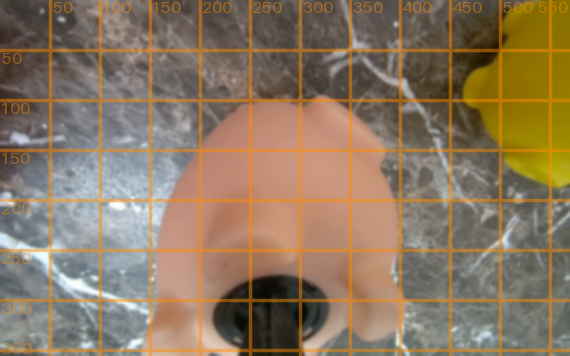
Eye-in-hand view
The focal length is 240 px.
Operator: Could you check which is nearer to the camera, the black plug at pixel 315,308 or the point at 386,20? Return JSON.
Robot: {"value": "black plug at pixel 315,308"}
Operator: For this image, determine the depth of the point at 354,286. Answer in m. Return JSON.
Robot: {"value_m": 0.084}
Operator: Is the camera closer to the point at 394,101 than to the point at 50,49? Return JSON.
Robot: {"value": false}
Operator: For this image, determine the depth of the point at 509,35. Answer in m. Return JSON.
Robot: {"value_m": 0.179}
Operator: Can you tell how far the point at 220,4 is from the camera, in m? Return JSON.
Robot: {"value_m": 0.136}
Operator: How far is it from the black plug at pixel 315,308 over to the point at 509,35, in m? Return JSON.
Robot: {"value_m": 0.224}
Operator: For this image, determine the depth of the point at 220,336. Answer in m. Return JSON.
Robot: {"value_m": 0.092}
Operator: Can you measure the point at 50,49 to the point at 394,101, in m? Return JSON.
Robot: {"value_m": 0.220}
